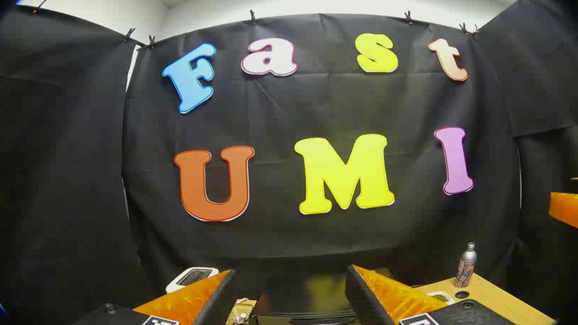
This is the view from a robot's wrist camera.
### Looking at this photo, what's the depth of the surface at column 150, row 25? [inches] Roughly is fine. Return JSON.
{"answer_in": 34}

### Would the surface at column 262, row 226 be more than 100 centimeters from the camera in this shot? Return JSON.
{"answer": false}

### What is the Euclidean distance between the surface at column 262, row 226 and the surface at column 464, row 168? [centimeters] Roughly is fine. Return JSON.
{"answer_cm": 79}

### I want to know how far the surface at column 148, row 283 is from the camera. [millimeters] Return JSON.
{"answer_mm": 641}

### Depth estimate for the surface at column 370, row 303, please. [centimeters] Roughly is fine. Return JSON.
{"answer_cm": 9}

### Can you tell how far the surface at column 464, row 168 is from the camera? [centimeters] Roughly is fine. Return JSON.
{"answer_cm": 68}

